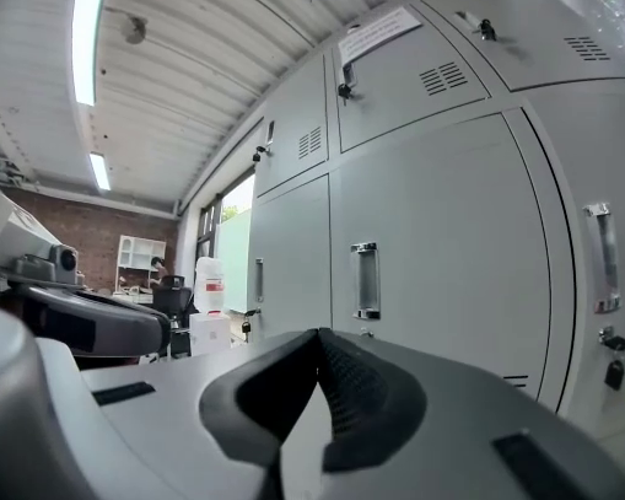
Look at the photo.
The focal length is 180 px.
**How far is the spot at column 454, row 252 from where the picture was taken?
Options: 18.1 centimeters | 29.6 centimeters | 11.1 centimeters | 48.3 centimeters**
18.1 centimeters

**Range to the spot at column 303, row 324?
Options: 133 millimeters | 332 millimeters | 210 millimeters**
332 millimeters

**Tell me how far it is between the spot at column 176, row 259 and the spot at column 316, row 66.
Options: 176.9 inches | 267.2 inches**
176.9 inches

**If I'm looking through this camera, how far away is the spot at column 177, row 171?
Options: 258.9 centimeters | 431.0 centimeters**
258.9 centimeters

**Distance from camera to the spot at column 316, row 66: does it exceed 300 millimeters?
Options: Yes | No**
Yes

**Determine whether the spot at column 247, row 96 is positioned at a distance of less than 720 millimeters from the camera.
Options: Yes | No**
No

